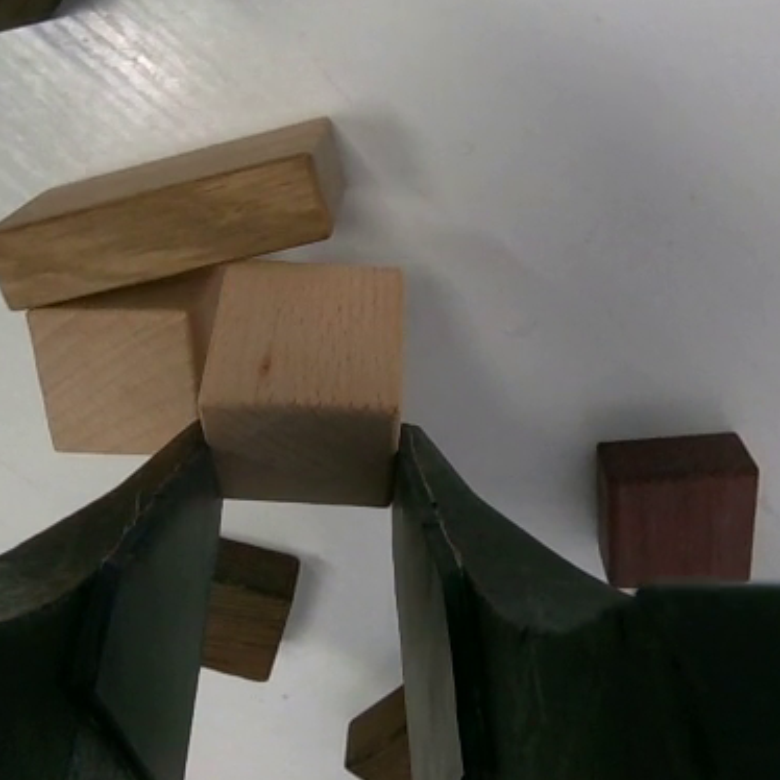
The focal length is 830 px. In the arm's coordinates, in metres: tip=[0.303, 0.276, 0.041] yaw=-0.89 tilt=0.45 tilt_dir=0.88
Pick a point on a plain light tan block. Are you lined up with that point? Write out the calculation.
Plain light tan block: pixel (303, 374)
Going straight down, the gripper lands at: (306, 439)
Gap right in the picture ≈ 0.002 m
Gap up in the picture ≈ 0.022 m
Picture right, in the arm's axes = (cos(yaw), sin(yaw)) = (cos(-0.89), sin(-0.89)) = (0.629, -0.777)
Picture up, in the arm's axes = (-sin(yaw), cos(yaw)) = (0.777, 0.629)
Move = gap right × picture right + gap up × picture up = 0.002 × (0.629, -0.777) + 0.022 × (0.777, 0.629) = (0.018, 0.012) m
Target = tip + move = (0.303, 0.276) + (0.018, 0.012) = (0.321, 0.288) m
Length of the move = √(0.018² + 0.012²) = 0.022 m
Lined up (within 0.02 m)? 0.022 ≥ 0.02, so no
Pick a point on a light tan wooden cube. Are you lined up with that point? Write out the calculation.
Light tan wooden cube: pixel (122, 353)
Going straight down, the gripper lands at: (306, 439)
Gap right in the picture ≈ -0.032 m
Gap up in the picture ≈ 0.017 m
Picture right, in the arm's axes = (cos(yaw), sin(yaw)) = (cos(-0.89), sin(-0.89)) = (0.629, -0.777)
Picture up, in the arm's axes = (-sin(yaw), cos(yaw)) = (0.777, 0.629)
Move = gap right × picture right + gap up × picture up = -0.032 × (0.629, -0.777) + 0.017 × (0.777, 0.629) = (-0.007, 0.036) m
Target = tip + move = (0.303, 0.276) + (-0.007, 0.036) = (0.296, 0.312) m
Length of the move = √((-0.007)² + 0.036²) = 0.037 m
Lined up (within 0.02 m)? 0.037 ≥ 0.02, so no
